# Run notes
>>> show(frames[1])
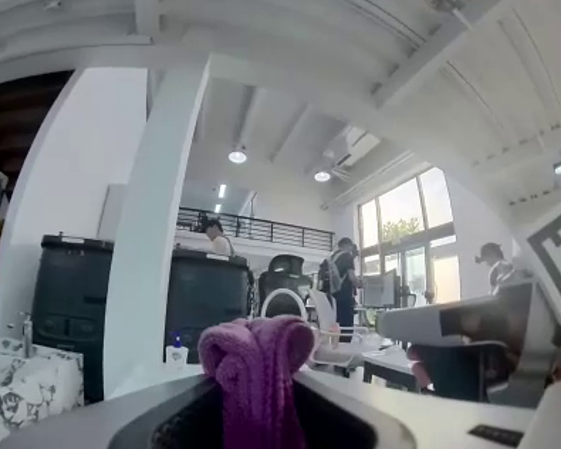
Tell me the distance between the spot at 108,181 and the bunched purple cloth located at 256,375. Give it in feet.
approximately 8.8 feet
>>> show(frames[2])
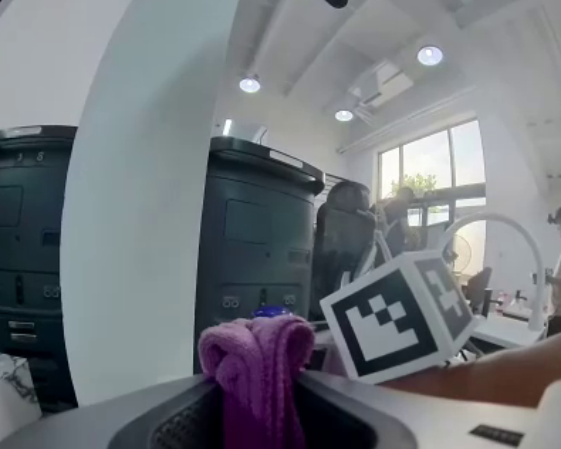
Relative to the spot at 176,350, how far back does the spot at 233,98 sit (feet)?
approximately 17.5 feet
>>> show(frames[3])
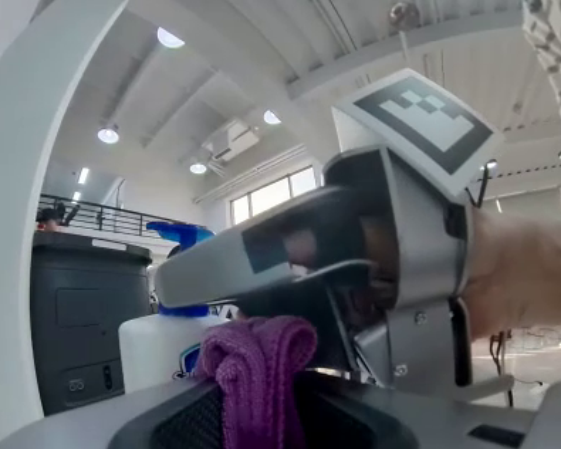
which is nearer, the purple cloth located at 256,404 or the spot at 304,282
the purple cloth located at 256,404
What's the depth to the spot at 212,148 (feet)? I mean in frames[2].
approximately 1.9 feet
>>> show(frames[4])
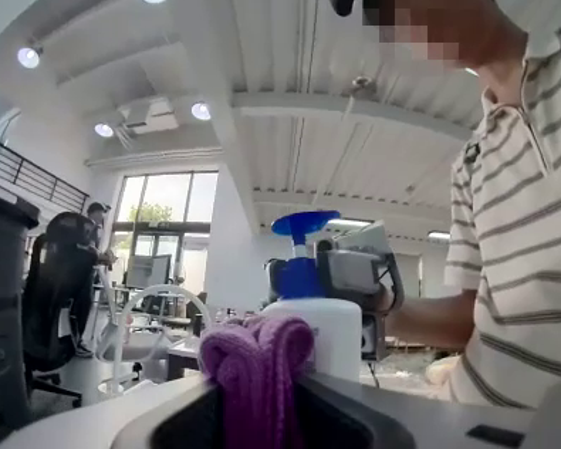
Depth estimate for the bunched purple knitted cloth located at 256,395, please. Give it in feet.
approximately 0.2 feet
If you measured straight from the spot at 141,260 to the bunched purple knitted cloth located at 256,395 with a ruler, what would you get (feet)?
approximately 9.7 feet
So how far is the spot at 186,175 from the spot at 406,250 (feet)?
approximately 19.7 feet
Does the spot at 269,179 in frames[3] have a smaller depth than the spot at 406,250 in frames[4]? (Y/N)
N
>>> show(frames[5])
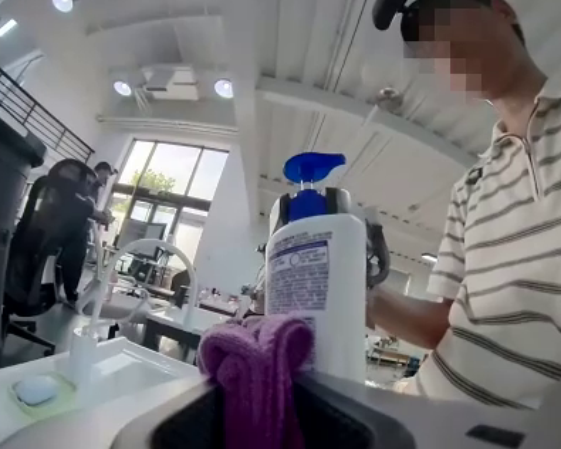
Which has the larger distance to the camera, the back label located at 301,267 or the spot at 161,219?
the spot at 161,219
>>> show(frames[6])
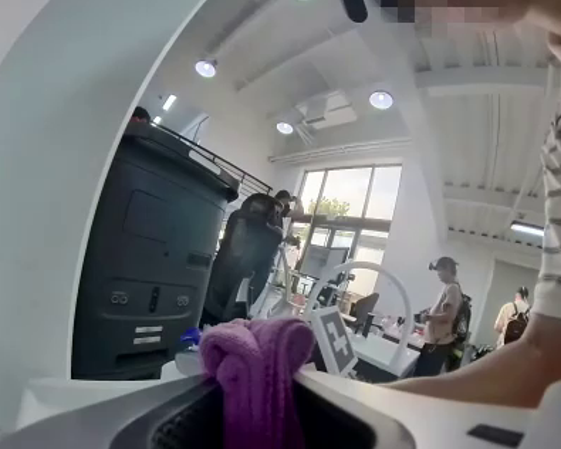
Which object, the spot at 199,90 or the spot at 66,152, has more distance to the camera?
the spot at 199,90
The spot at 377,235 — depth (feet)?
approximately 17.5 feet
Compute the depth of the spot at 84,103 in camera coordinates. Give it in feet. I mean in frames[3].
approximately 12.7 feet
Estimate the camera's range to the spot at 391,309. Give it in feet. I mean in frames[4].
approximately 0.6 feet
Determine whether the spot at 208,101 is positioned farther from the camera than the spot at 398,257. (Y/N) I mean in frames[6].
Y
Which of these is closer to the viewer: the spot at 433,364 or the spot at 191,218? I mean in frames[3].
the spot at 433,364
